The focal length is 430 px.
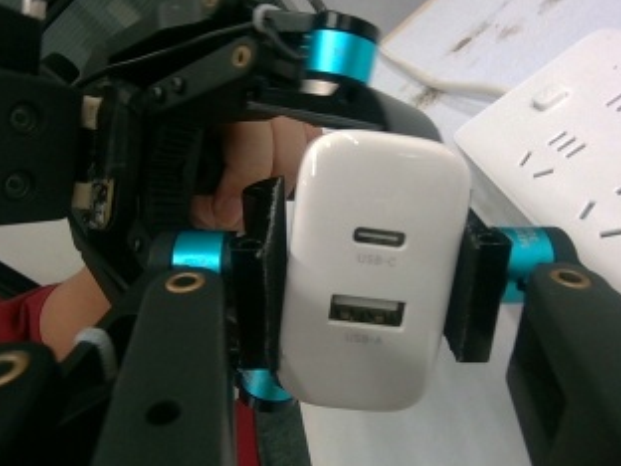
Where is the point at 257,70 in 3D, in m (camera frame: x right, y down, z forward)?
(-0.013, -0.040, 0.106)

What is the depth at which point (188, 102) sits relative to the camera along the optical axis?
12.3 centimetres

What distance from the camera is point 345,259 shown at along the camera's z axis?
0.281 ft

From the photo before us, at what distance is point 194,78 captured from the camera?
4.70 inches

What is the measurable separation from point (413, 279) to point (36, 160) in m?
0.12

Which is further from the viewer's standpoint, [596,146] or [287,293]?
[596,146]

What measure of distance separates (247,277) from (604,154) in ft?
0.48

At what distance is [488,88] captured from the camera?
0.859 feet

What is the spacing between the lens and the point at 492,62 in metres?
0.31

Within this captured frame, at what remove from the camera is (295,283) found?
8.7 centimetres

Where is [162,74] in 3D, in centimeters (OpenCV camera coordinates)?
(-4.6, -4.9, 13.4)

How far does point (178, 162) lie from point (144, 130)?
14 mm

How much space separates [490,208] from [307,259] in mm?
160

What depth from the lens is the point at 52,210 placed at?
140 mm

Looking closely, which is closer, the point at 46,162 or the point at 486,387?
the point at 46,162

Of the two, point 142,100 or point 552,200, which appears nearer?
point 142,100

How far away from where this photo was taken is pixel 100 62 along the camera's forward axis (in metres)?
0.15

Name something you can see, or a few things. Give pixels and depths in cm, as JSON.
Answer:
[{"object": "white charger", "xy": [379, 269], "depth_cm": 8.6}]
